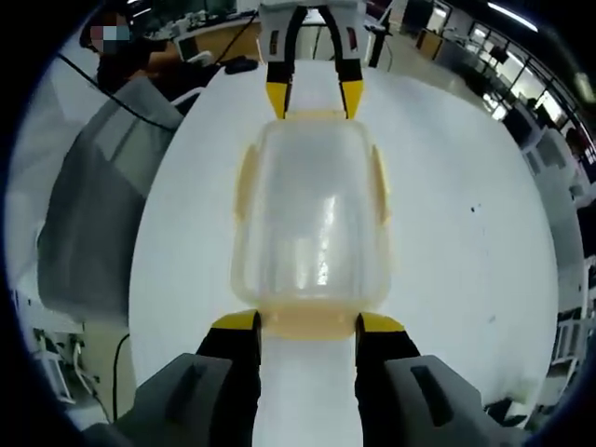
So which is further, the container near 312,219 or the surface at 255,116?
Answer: surface at 255,116
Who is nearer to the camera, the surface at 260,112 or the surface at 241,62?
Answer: surface at 260,112
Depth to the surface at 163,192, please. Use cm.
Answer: 26.4
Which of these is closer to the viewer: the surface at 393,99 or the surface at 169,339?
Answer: surface at 169,339
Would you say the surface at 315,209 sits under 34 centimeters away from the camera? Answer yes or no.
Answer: yes
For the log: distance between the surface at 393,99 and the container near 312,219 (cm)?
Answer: 41.1
